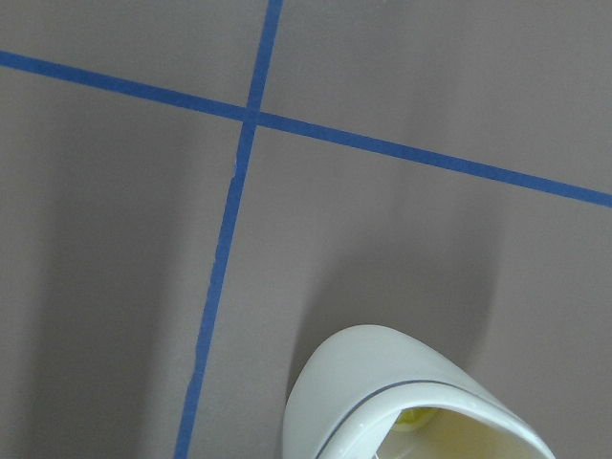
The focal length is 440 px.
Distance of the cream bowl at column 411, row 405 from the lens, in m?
approximately 0.210 metres
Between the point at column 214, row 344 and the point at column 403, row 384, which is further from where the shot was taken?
the point at column 214, row 344
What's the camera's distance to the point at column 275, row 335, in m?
approximately 0.338 metres
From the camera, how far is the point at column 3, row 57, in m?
approximately 0.301 metres
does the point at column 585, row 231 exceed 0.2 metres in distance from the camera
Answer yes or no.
yes
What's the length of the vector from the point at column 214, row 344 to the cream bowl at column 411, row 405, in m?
approximately 0.172 metres
